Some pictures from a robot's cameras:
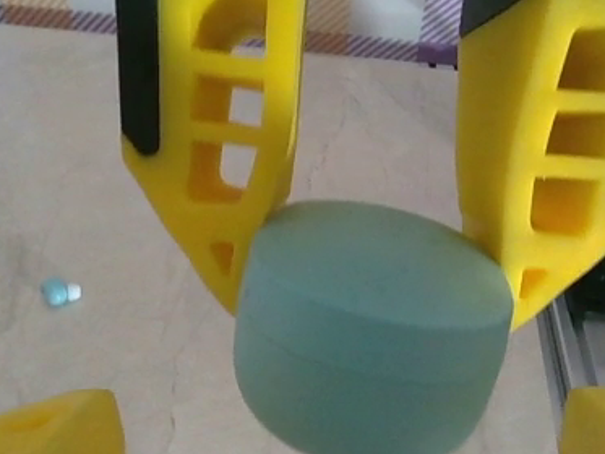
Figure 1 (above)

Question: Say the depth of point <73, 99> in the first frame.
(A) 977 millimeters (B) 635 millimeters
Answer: B

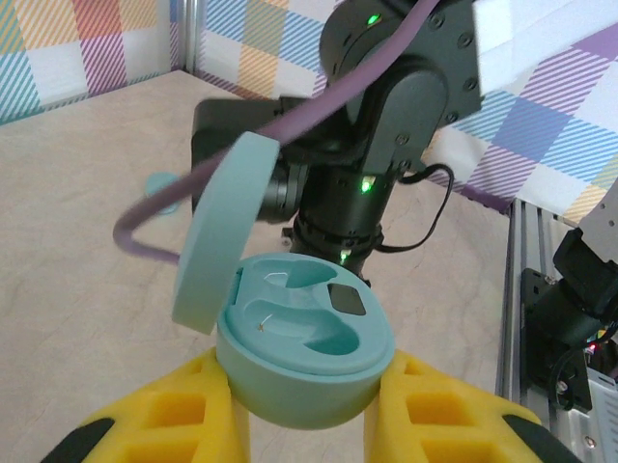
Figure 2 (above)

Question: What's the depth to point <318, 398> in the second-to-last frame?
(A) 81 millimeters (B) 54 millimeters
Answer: A

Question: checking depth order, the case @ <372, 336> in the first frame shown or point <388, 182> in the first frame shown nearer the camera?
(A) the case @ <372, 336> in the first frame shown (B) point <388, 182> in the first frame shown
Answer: A

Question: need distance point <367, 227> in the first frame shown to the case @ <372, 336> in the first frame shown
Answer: 26 millimeters

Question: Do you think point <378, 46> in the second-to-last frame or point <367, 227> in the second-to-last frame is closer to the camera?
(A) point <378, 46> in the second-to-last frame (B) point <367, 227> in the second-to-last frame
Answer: B

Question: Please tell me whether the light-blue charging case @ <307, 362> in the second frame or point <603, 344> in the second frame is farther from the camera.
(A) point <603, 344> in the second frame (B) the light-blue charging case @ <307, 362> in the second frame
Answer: A

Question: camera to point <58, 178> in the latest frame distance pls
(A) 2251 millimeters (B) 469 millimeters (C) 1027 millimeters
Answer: B

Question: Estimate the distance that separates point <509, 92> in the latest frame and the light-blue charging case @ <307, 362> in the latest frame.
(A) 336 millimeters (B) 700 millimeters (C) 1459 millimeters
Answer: B

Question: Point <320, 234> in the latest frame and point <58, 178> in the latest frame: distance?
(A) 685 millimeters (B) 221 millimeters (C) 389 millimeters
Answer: C

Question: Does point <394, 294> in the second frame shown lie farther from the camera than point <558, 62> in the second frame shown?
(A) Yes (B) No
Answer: B

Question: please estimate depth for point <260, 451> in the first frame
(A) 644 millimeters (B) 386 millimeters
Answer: B

